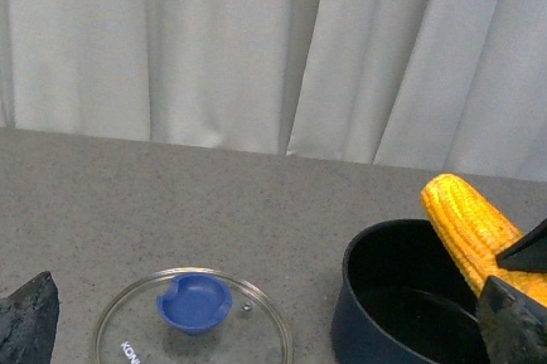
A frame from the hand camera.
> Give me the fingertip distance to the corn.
11.6 inches
